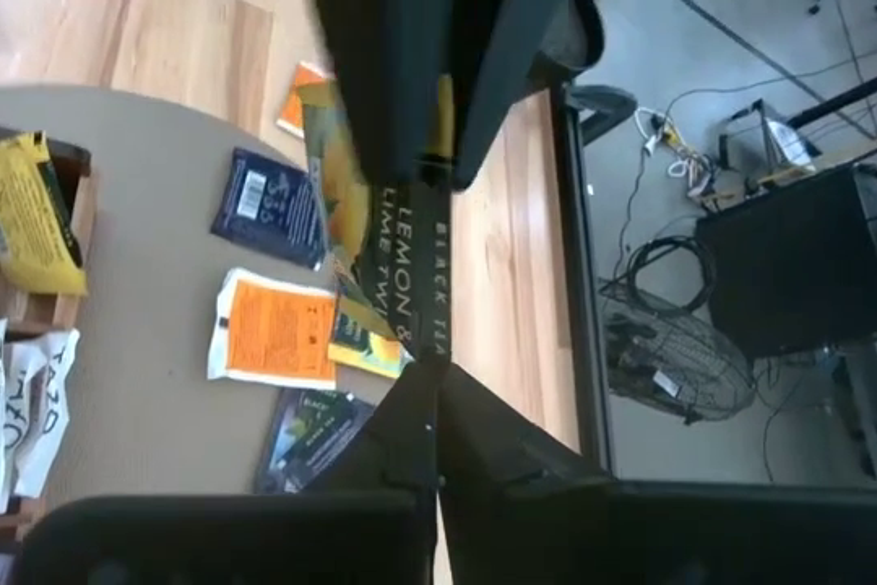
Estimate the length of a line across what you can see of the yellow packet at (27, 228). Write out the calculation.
True span: about 6.6 cm
Endpoints: (0, 141), (48, 294)
Span in pixels = sqrt((48 - 0)^2 + (294 - 141)^2) = 160 px
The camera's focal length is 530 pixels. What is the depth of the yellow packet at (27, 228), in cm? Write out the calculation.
Depth = focal length * true span / span in pixels = 530 * 6.6 / 160 = 21.9 cm
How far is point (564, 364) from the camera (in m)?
0.454
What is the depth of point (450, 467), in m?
0.083
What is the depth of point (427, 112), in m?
0.076
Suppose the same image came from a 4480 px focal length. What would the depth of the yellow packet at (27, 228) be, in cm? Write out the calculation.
Depth = focal length * true span / span in pixels = 4480 * 6.6 / 160 = 184.8 cm
